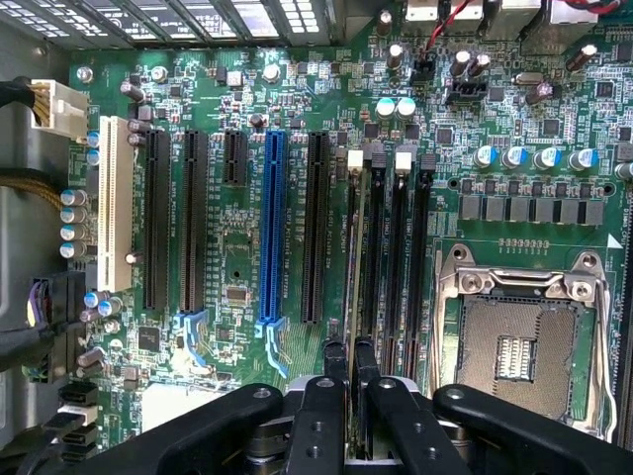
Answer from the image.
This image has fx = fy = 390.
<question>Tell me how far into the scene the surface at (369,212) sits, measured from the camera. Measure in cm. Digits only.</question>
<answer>18.5</answer>
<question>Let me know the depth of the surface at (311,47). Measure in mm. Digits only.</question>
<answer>187</answer>
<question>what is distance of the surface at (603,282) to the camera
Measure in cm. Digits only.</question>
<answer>17.2</answer>
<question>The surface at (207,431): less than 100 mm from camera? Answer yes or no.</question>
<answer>yes</answer>
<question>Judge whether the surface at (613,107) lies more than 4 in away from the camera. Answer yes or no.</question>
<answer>yes</answer>
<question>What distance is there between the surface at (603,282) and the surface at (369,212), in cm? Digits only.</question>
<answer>10.9</answer>
